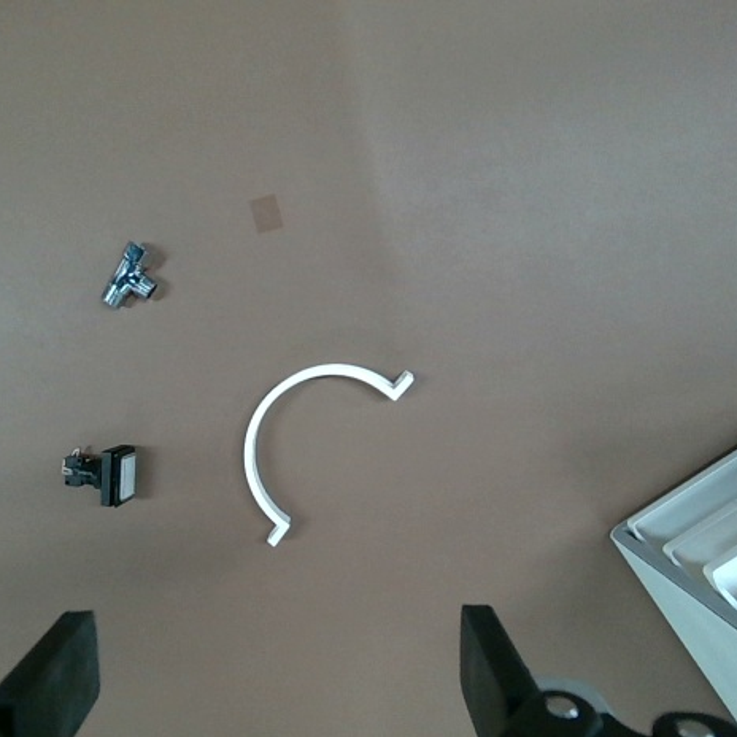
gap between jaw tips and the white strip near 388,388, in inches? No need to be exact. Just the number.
15
